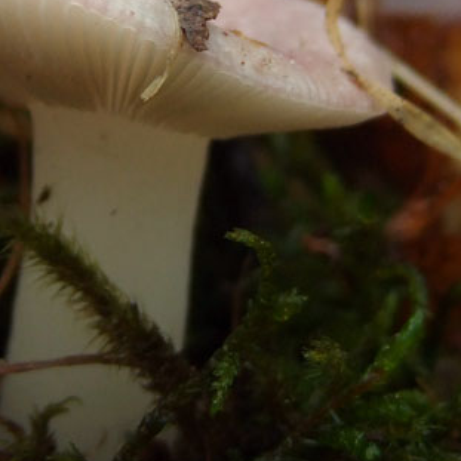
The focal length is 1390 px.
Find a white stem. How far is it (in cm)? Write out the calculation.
Location: (126, 242)
Opposite edges: (70, 443), (126, 120)
Size in pixels = √((126 - 70)² + (443 - 120)²) = 328 px
Physical size ≈ 3.0 cm
Distance from the camera = focal length · physical size / size in pixels = 1390 · 3.0 / 328 = 12.7 cm
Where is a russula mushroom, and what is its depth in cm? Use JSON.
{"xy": [104, 117], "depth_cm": 12.4}
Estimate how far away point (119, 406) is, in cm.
12.6
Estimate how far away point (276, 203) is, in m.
0.16
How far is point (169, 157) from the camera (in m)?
0.13
